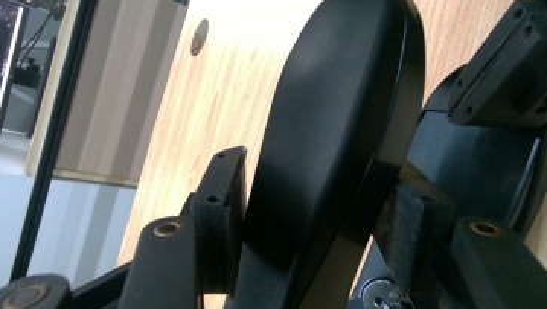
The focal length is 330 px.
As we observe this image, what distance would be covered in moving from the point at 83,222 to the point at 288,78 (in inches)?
58.31

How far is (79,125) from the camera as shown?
130.3cm

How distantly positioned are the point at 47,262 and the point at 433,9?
1.534 meters

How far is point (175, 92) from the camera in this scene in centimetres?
45.6

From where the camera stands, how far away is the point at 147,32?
140.8cm

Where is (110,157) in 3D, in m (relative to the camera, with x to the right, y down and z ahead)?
(-0.690, 0.013, 1.390)

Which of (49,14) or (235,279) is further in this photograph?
(49,14)

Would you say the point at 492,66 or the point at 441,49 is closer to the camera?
the point at 492,66

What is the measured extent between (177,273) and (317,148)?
0.119 ft

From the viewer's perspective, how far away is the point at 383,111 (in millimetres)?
64

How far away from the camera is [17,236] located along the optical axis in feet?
3.962

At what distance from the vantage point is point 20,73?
156.7 cm

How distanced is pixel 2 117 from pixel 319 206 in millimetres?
1906

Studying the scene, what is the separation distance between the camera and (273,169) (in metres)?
0.080

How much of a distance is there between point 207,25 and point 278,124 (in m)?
0.372

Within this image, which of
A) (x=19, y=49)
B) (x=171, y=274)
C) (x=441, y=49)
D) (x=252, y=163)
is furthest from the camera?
(x=19, y=49)

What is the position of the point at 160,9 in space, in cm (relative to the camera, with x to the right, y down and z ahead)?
(-48.6, -62.4, 141.7)

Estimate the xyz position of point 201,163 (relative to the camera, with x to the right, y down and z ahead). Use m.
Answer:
(-0.075, 0.010, 0.348)

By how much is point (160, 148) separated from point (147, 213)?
3.63 inches

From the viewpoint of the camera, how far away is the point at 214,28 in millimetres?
389

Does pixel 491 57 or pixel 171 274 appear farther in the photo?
pixel 491 57

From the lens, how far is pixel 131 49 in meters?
1.386

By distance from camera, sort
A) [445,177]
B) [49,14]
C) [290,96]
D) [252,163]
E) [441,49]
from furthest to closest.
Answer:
1. [49,14]
2. [252,163]
3. [441,49]
4. [445,177]
5. [290,96]
